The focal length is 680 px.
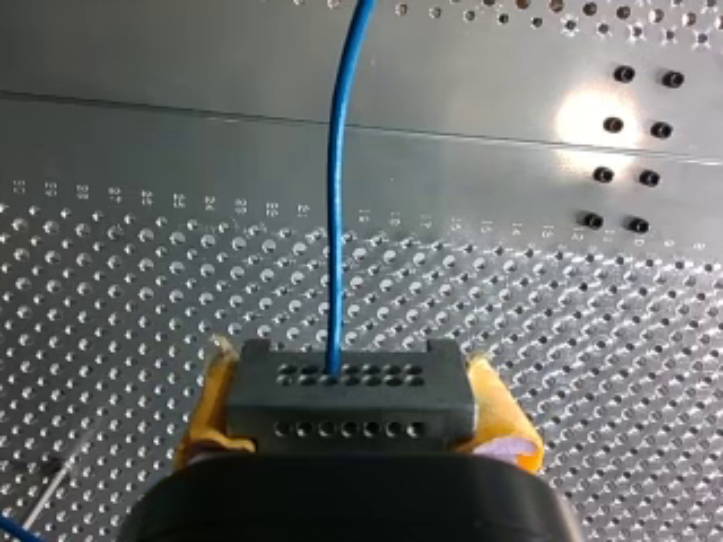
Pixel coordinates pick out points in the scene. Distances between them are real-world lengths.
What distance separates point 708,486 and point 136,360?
1.394 ft

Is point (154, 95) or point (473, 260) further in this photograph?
point (473, 260)

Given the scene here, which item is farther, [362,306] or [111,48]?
[362,306]

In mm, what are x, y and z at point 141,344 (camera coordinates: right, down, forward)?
(-151, 50, 460)

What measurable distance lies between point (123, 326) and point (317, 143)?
180mm

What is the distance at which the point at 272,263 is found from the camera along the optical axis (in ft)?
1.468

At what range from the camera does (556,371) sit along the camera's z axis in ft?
1.566

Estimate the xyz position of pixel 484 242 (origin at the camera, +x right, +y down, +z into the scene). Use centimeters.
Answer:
(8.1, -1.8, 44.9)

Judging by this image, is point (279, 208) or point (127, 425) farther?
point (127, 425)

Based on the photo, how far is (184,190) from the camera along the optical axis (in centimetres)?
43.2

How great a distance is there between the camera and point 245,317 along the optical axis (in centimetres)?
45.7

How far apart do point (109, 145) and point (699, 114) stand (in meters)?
0.365

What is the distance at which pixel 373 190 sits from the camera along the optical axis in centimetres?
43.6

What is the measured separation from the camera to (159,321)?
0.456 metres

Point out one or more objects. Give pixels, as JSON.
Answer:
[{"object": "dark grey connector", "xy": [351, 394]}, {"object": "blue cable", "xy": [337, 204]}]

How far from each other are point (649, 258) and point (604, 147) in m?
0.081

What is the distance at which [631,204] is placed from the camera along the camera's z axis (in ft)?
1.460

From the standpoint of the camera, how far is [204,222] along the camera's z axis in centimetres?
43.8
